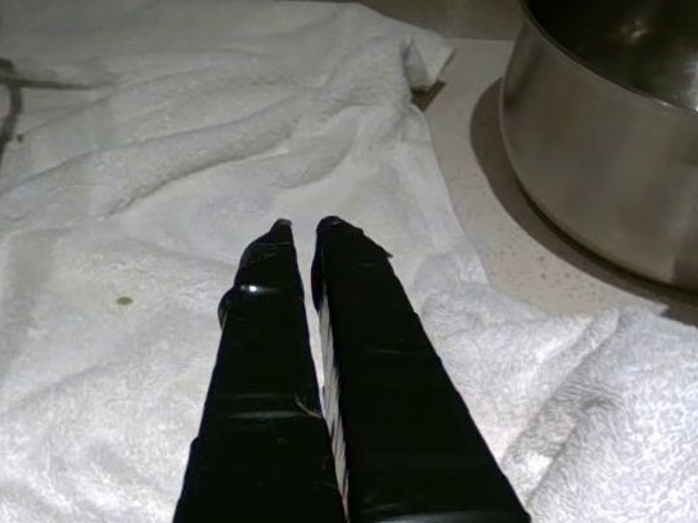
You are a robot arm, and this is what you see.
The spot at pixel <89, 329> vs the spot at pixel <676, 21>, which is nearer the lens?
The spot at pixel <89, 329>

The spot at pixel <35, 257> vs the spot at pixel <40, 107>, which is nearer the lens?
The spot at pixel <35, 257>

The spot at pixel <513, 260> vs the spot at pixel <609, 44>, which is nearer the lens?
The spot at pixel <513, 260>

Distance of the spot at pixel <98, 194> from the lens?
Approximately 17.0 inches

